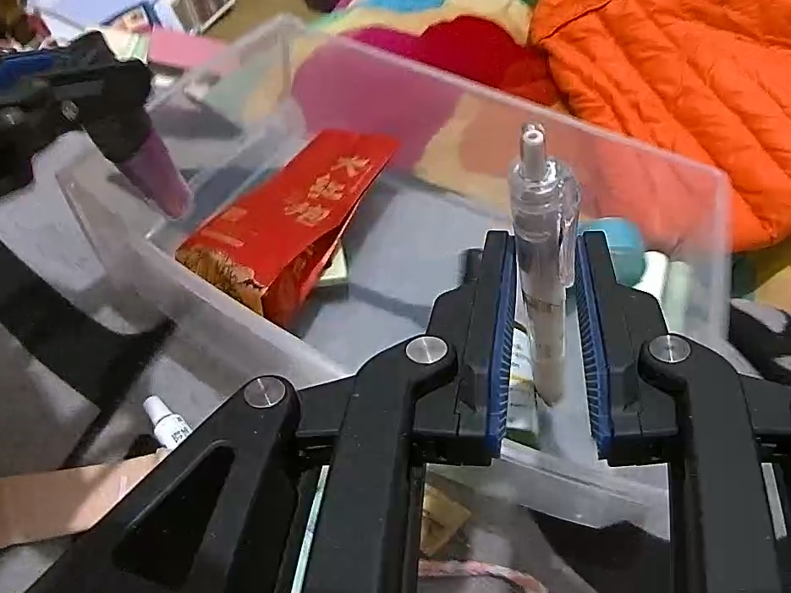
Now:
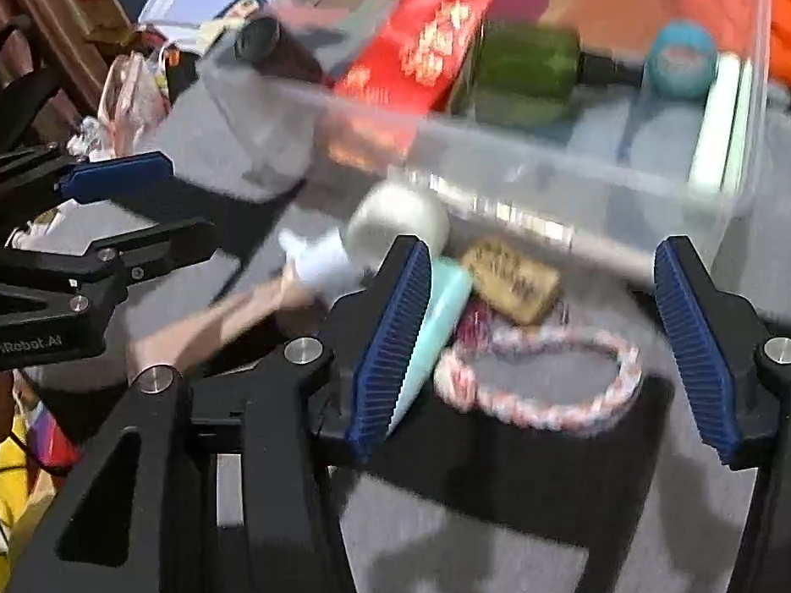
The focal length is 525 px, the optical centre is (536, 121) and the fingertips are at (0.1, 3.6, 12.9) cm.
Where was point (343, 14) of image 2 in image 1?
[230, 103]
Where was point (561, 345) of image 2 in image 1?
[466, 573]
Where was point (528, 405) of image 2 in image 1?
out of view
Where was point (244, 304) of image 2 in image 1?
[108, 476]
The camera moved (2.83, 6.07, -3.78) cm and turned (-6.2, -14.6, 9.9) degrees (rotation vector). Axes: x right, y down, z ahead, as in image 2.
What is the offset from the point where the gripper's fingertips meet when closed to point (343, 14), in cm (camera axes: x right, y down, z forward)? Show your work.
Match in image 1: (230, 103)
Lens distortion: too large to triangulate
Depth by eye ≈ 32.0 cm
Right of the camera ≈ -12.6 cm
Down from the camera ≈ -6.9 cm
From the fingertips = (right, down, depth) - fingertips = (-12.6, -6.9, 32.0) - (0.1, 3.6, 12.9) = (-12.7, -10.5, 19.1) cm
Between the fingers? no
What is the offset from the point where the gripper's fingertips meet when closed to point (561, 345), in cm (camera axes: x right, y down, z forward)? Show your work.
Match in image 1: (466, 573)
Lens distortion: too large to triangulate
Depth by eye ≈ 18.9 cm
Right of the camera ≈ 1.0 cm
Down from the camera ≈ 8.7 cm
From the fingertips = (right, down, depth) - fingertips = (1.0, 8.7, 18.9) - (0.1, 3.6, 12.9) = (0.9, 5.1, 6.0) cm
Between the fingers? no
